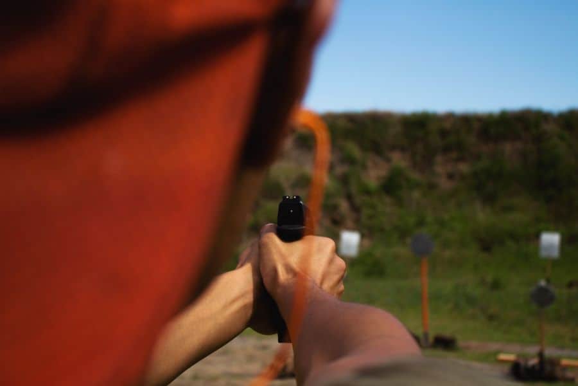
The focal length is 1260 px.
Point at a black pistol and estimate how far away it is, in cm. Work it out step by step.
Position in the image: (289, 234)
Edge pixels: (281, 342), (293, 195)
Span in pixels = sqrt((293 - 281)**2 + (342 - 195)**2) = 147 px
Actual span ~ 14.0 cm
Depth = focal length * actual span / span in pixels = 1260 * 14.0 / 147 = 120.0 cm
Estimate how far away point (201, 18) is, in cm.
105.0
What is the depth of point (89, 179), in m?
1.051
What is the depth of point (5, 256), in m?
1.052
